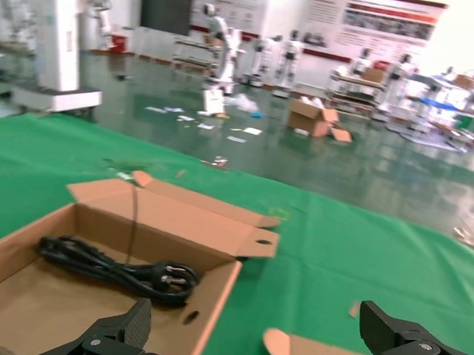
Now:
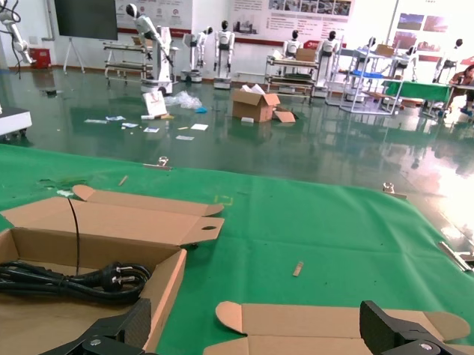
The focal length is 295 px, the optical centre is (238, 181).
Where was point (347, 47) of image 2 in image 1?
[419, 73]
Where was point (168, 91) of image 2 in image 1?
[227, 91]
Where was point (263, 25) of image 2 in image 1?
[333, 40]
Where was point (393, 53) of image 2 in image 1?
[472, 85]
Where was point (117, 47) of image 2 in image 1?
[187, 43]
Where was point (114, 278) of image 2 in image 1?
[164, 277]
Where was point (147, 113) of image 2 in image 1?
[203, 109]
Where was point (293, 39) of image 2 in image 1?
[363, 57]
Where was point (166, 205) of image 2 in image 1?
[220, 207]
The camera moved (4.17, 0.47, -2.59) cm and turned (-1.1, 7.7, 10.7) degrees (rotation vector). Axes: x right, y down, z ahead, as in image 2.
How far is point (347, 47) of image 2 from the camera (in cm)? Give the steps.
In image 1: (419, 73)
Lens distortion: small
Without the rotation = (419, 73) rotated by (1.1, -7.7, -10.7) degrees = (348, 47)
Disparity in x = 348 − 347 = 1 px, too small to triangulate
Estimated depth ≈ 551.6 cm
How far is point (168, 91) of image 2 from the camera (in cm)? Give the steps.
In image 1: (227, 91)
Lens distortion: small
Without the rotation = (227, 91) rotated by (1.1, -7.7, -10.7) degrees = (169, 91)
Disparity in x = 169 − 168 = 1 px, too small to triangulate
Estimated depth ≈ 546.1 cm
